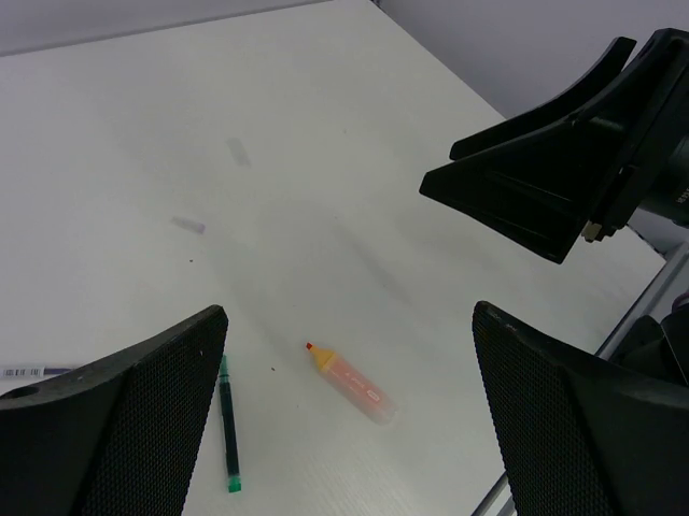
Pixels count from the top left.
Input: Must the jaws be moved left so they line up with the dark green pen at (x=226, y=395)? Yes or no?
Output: Yes
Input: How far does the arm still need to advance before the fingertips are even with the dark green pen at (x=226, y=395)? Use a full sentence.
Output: Counting only the direction the gripper points, the dark green pen at (x=226, y=395) is ahead of the jaw tips by 2.4 inches.
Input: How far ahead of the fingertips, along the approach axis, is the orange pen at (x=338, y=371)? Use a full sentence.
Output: Moving straight along its axis, the tool tip reaches the level of the orange pen at (x=338, y=371) after 3.5 inches.
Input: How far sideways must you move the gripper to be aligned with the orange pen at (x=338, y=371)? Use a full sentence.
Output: In the left-right direction, the orange pen at (x=338, y=371) is displaced from the claw by 0.4 inches left.
